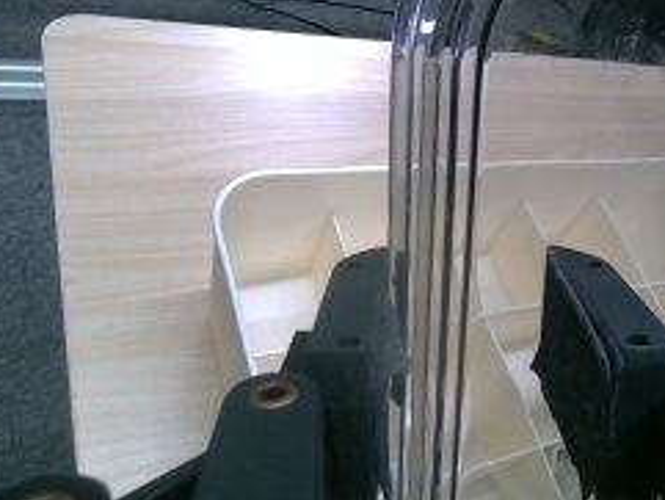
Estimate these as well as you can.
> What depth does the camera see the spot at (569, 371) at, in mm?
82
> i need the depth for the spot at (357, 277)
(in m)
0.097
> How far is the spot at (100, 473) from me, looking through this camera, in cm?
24.5
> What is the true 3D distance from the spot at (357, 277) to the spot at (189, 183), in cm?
24.9
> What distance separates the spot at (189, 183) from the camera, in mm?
330
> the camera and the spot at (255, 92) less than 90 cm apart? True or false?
true
